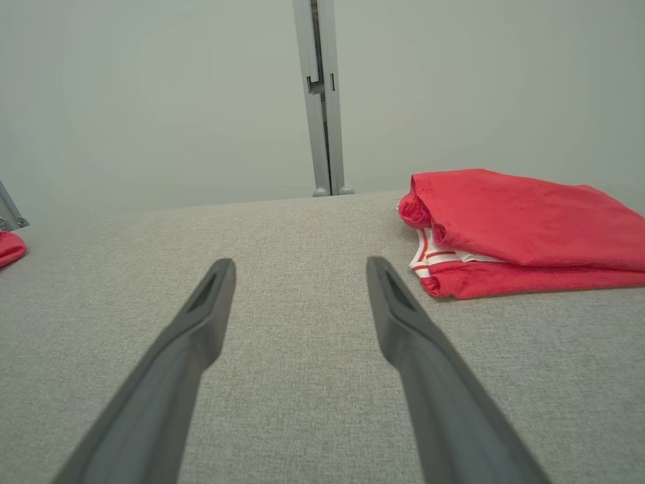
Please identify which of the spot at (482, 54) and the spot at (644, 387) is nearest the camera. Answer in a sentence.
From the camera's viewpoint, the closer of the spot at (482, 54) and the spot at (644, 387) is the spot at (644, 387).

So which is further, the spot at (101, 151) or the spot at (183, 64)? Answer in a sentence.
Of the two, the spot at (101, 151) and the spot at (183, 64), the farther is the spot at (101, 151).

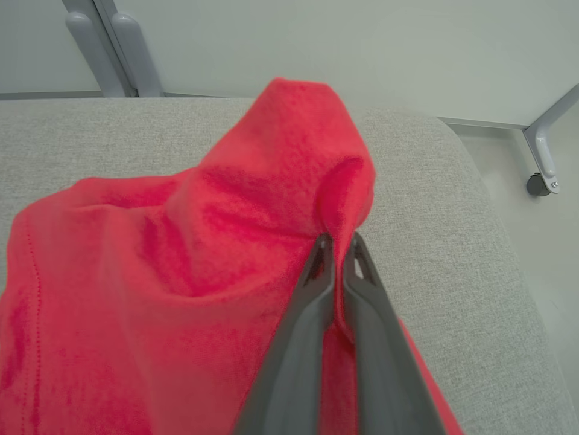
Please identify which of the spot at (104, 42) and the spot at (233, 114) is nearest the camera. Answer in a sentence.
From the camera's viewpoint, the closer of the spot at (104, 42) and the spot at (233, 114) is the spot at (233, 114).

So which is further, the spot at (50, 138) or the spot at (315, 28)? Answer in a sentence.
Of the two, the spot at (50, 138) and the spot at (315, 28), the farther is the spot at (315, 28).

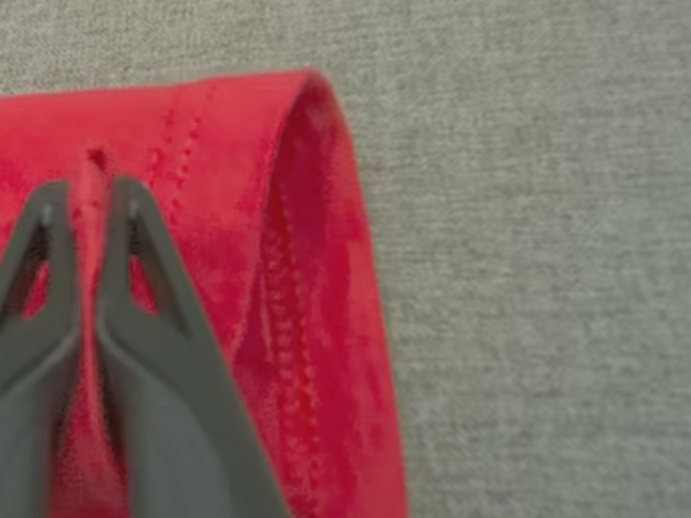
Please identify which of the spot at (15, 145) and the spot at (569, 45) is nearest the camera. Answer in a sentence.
From the camera's viewpoint, the closer of the spot at (15, 145) and the spot at (569, 45) is the spot at (15, 145).

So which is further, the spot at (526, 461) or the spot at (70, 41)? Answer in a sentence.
Of the two, the spot at (526, 461) and the spot at (70, 41), the farther is the spot at (70, 41).

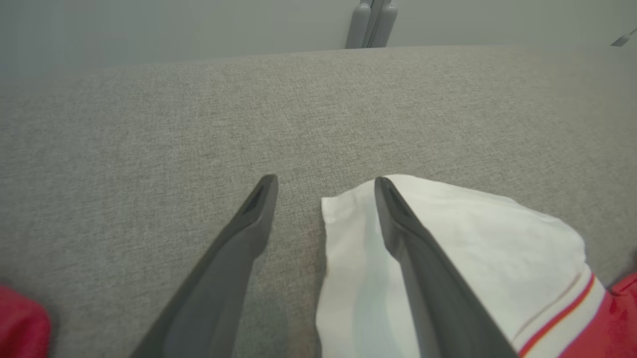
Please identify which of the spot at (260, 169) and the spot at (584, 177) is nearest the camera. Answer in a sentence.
From the camera's viewpoint, the closer of the spot at (260, 169) and the spot at (584, 177) is the spot at (260, 169).

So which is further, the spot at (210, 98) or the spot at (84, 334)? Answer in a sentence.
Of the two, the spot at (210, 98) and the spot at (84, 334), the farther is the spot at (210, 98).

